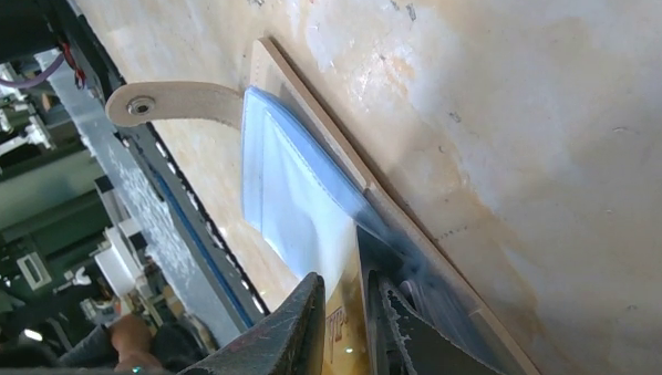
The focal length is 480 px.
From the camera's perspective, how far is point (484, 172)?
9.7 cm

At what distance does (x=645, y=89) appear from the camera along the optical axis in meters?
0.064

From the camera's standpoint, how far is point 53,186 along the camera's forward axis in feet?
16.336

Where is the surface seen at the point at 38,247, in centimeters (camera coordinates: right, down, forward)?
(-298.2, 61.5, 500.7)

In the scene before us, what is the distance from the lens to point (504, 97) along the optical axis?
0.277 feet

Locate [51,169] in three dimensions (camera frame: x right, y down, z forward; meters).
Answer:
(-2.765, -0.170, 4.905)

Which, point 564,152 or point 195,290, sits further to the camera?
point 195,290

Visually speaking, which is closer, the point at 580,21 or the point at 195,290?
the point at 580,21

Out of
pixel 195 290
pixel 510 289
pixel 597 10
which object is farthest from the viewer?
pixel 195 290

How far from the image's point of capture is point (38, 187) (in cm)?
490.3

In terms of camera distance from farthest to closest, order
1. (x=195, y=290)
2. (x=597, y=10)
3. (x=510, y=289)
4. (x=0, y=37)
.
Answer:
1. (x=195, y=290)
2. (x=0, y=37)
3. (x=510, y=289)
4. (x=597, y=10)

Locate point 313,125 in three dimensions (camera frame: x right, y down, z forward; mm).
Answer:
(-5, -18, 141)

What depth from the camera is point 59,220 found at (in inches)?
202.63

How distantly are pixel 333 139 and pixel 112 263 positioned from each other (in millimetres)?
1084

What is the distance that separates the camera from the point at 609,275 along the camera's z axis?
82 millimetres

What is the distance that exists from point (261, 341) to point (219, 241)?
28.1 cm

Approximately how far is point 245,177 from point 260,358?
0.112m

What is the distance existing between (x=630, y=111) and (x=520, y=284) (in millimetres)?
49

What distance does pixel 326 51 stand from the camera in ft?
0.413

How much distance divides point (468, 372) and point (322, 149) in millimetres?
82

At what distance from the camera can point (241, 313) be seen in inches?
15.97

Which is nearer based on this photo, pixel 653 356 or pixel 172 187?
pixel 653 356

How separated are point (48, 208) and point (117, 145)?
5.251m
